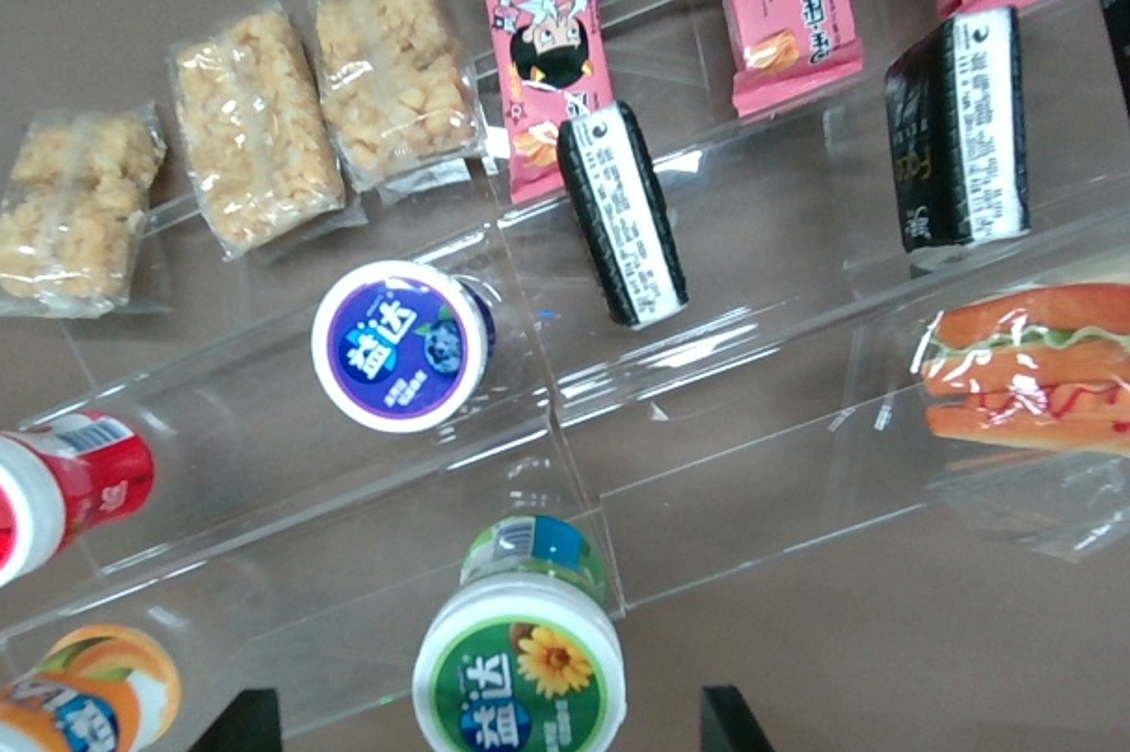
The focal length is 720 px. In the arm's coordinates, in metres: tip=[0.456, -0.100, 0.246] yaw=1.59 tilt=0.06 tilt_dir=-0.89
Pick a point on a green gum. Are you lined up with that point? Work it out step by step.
Green gum: at (520, 680)
Going straight down, the gripper lands at: (508, 644)
Gap right in the picture ≈ 0.003 m
Gap up in the picture ≈ -0.010 m
Picture right, in the arm's axes = (cos(yaw), sin(yaw)) = (cos(1.59), sin(1.59)) = (-0.019, 1.000)
Picture up, in the arm's axes = (-sin(yaw), cos(yaw)) = (-1.000, -0.019)
Move = gap right · picture right + gap up · picture up = 0.003 · (-0.019, 1.000) + (-0.010) · (-1.000, -0.019) = (0.010, 0.003) m
New position = tip + move = (0.456, -0.100) + (0.010, 0.003) = (0.466, -0.097) m
Length of the move = √(0.010² + 0.003²) = 0.010 m
Lined up (within 0.02 m)? 0.010 < 0.02, so yes
